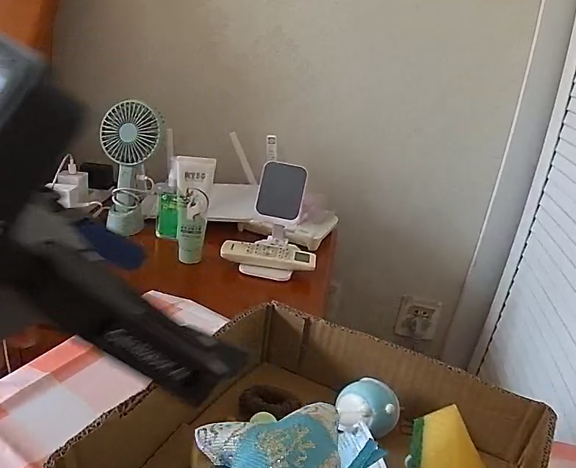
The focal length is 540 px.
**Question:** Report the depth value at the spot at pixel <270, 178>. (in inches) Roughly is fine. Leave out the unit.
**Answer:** 31

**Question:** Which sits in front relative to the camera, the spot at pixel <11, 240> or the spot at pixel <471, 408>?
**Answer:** spot at pixel <11, 240>

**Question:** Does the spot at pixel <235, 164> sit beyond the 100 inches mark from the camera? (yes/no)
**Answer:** No.

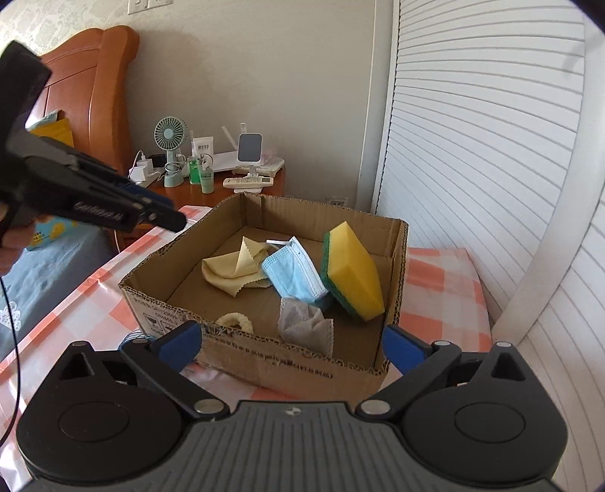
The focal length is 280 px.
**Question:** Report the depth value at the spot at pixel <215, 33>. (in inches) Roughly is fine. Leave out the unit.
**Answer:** 27

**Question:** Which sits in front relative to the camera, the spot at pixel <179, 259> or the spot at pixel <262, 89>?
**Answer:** spot at pixel <179, 259>

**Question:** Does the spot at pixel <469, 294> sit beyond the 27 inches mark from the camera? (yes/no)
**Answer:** No.

